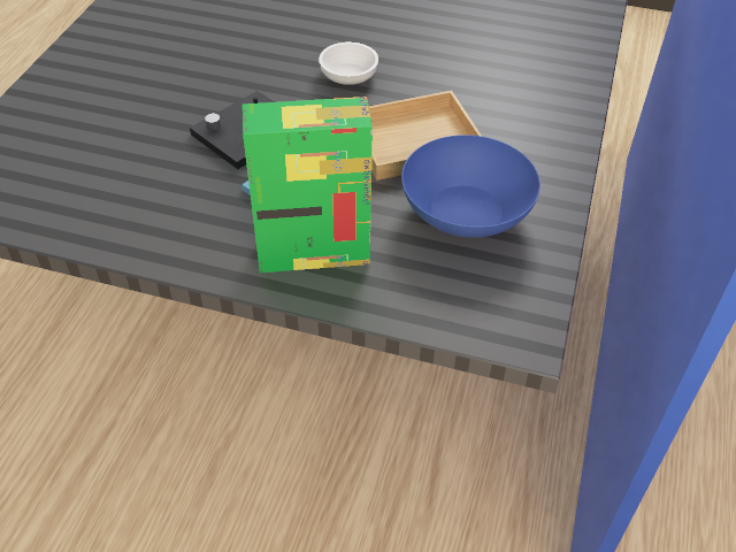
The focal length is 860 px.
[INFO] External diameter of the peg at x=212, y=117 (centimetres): 2.0
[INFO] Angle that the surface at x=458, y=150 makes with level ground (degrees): 62
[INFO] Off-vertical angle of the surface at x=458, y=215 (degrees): 90
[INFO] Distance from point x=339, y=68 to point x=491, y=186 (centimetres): 34.3
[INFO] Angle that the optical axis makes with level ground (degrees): 48
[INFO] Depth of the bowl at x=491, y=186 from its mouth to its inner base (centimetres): 5.3
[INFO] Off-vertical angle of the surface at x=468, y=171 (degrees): 48
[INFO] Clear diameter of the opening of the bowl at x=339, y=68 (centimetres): 8.0
